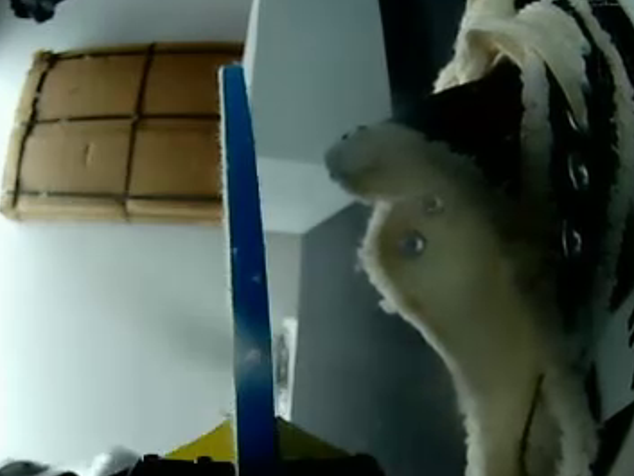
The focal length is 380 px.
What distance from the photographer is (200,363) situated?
1388 mm

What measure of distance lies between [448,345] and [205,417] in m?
1.490

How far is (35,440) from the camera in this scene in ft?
3.723

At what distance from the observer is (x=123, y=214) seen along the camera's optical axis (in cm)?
134.3

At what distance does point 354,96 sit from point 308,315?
38.3 cm

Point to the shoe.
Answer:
[546,221]

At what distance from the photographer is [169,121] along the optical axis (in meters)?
1.380

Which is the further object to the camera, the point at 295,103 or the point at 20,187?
the point at 20,187

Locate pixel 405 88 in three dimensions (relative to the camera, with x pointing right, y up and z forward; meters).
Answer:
(0.087, 0.143, 0.339)

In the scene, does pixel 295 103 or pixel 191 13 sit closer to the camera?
pixel 295 103

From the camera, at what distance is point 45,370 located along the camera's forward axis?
1216 mm

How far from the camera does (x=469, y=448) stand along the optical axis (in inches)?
5.14

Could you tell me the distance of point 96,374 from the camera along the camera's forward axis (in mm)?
1276

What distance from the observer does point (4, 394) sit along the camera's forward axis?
113.3 centimetres

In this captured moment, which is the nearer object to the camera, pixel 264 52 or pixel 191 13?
pixel 264 52

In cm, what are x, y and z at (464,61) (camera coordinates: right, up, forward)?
(5.2, 6.1, 11.5)

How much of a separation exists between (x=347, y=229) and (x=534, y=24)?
0.391m

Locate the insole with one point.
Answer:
(245, 308)

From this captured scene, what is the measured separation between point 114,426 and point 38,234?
0.892 m
